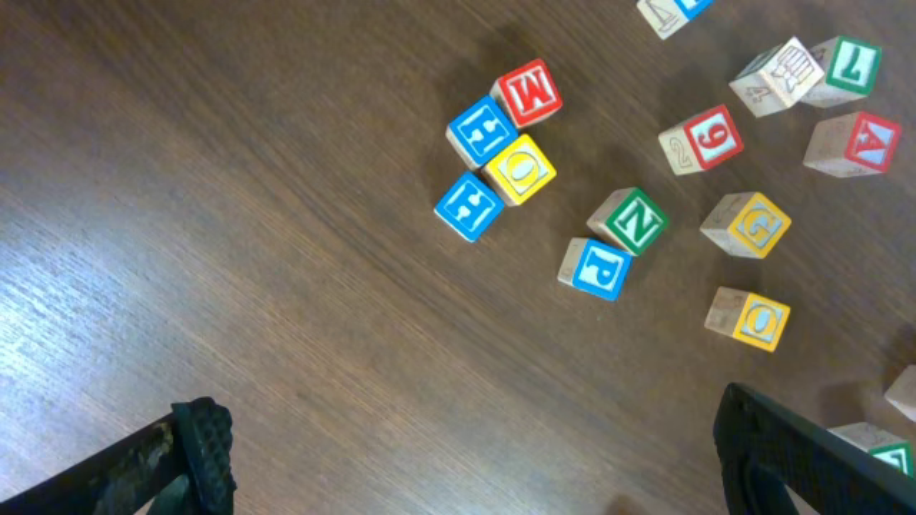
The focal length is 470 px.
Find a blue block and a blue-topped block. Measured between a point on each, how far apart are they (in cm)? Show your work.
Blue block: pixel (468, 208), depth ≈ 27.1 cm
Blue-topped block: pixel (481, 133), depth ≈ 26.9 cm
Offset across the image ≈ 4.3 cm
Depth offset = 27.1 − 26.9 = 0.2 cm
Total distance = √(offset across the image² + depth offset²) = √(4.3² + 0.2²) = 4.3 cm
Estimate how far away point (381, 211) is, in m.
0.298
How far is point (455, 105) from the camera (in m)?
0.296
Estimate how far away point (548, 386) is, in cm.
31.3
